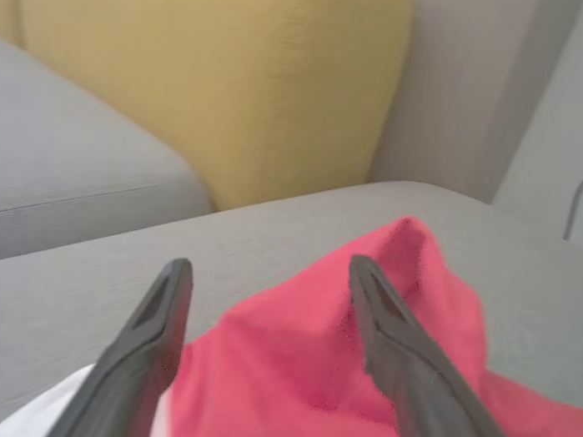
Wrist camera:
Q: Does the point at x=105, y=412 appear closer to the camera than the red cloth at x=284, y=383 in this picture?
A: yes
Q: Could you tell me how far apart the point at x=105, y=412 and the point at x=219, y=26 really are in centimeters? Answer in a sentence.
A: The real-world distance between the point at x=105, y=412 and the point at x=219, y=26 is approximately 59.4 cm.
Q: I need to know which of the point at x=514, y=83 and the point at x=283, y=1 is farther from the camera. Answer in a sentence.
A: Of the point at x=514, y=83 and the point at x=283, y=1, the more distant from the viewpoint is the point at x=514, y=83.
